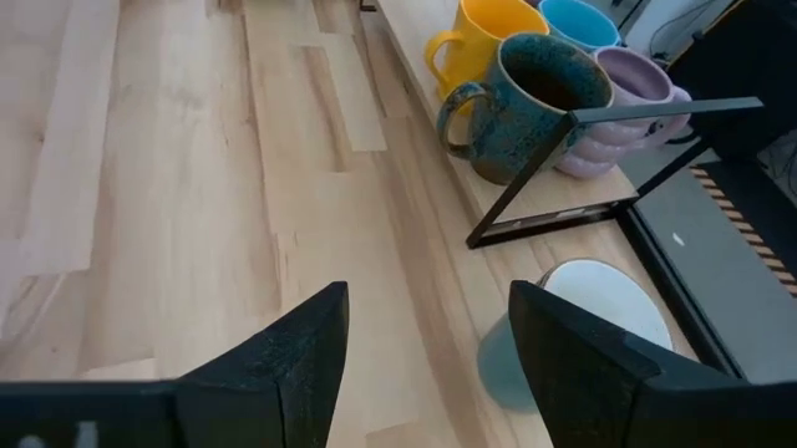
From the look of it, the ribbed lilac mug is 376 mm from the camera.
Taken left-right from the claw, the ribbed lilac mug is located 222 mm right.
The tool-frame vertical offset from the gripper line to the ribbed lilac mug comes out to 47 mm up.
